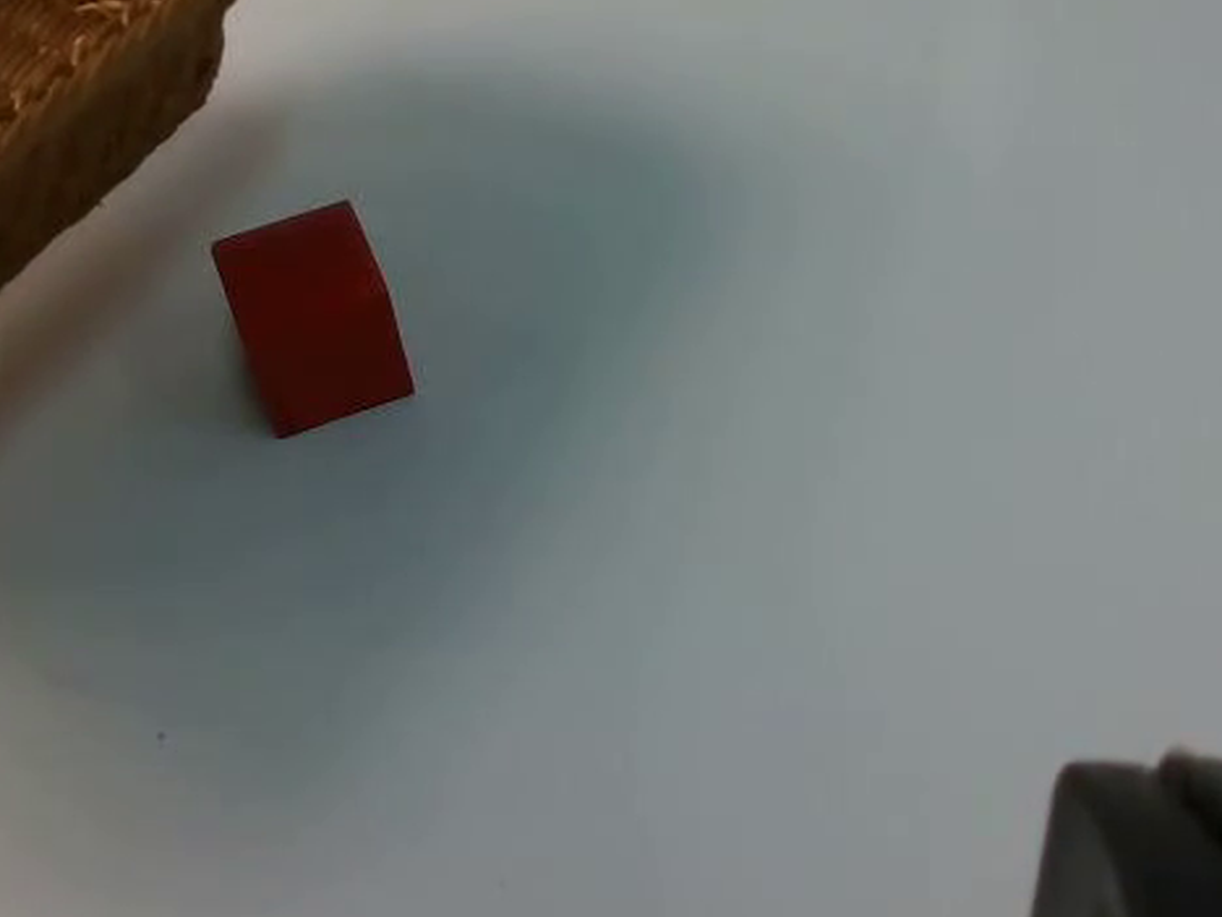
### Would the red cube seen at x=301, y=278 be too wide to fit between fingers spread 30 millimetres apart?
[A] No [B] Yes
B

### To place the red cube seen at x=301, y=278 at the horizontal centre of the image, should we move it left or right?
[A] left [B] right
B

